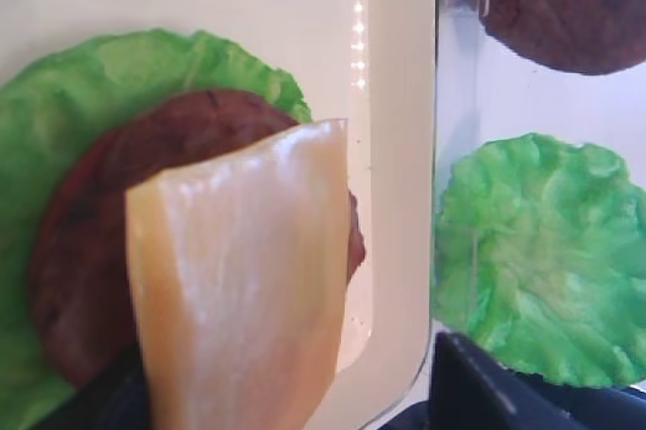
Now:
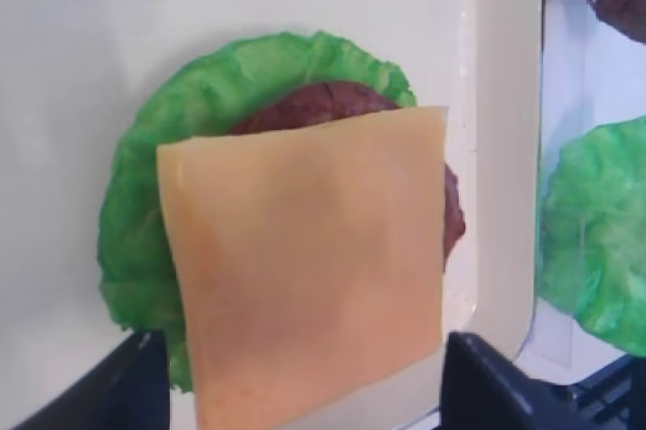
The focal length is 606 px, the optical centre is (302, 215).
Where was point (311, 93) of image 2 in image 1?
[193, 103]
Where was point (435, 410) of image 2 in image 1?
out of view
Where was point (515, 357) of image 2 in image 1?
[412, 382]
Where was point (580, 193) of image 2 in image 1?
[471, 211]
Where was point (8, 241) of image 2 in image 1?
out of view
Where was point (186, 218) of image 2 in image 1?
moved
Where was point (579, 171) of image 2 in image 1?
[470, 189]
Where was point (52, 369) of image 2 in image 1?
out of view
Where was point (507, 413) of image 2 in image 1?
on the gripper
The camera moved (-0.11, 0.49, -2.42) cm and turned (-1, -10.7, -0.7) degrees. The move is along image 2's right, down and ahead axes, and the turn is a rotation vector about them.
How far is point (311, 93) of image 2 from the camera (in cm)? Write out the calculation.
Match in image 1: (193, 103)
Lens distortion: small
Without the rotation = (193, 103) rotated by (1, 10.7, 0.7) degrees = (309, 93)
Disparity in x = 309 - 311 = -2 px, too small to triangulate
Estimated depth ≈ 16.6 cm
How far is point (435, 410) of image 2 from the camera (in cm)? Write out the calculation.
Match in image 1: out of view, so can't triangulate
Estimated depth ≈ 25.7 cm
